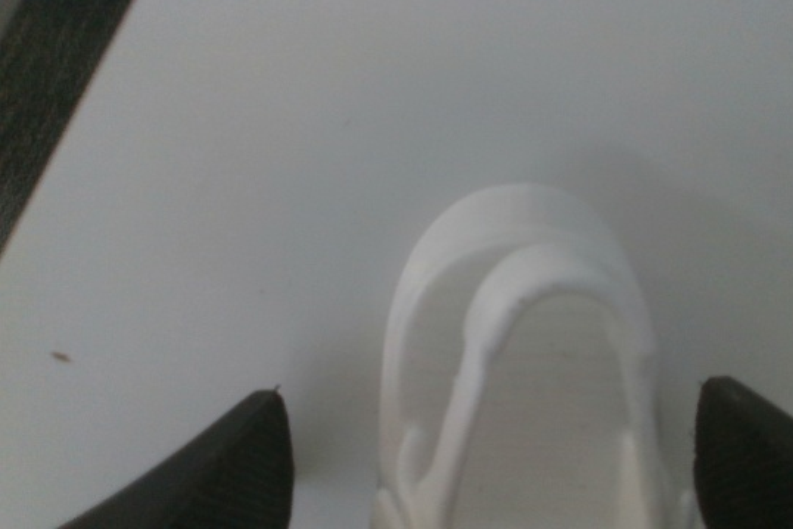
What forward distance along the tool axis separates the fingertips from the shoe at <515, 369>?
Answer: 1.8 centimetres
